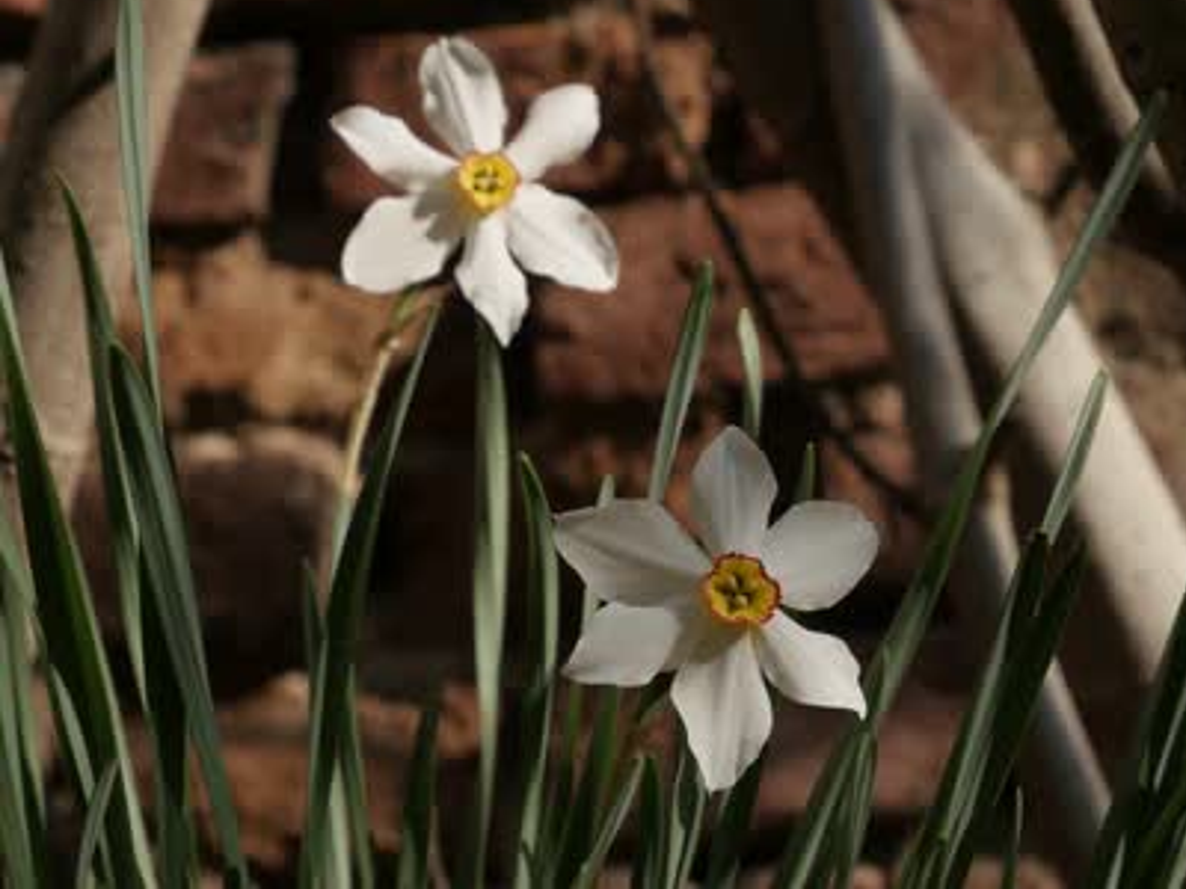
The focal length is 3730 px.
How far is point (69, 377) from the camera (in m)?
0.861
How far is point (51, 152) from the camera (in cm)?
85.6
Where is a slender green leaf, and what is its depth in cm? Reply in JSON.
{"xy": [176, 597], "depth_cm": 73.2}
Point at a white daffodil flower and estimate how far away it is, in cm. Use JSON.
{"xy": [721, 603], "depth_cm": 70.0}
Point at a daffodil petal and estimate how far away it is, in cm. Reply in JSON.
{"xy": [724, 712], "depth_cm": 69.8}
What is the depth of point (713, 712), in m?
0.697
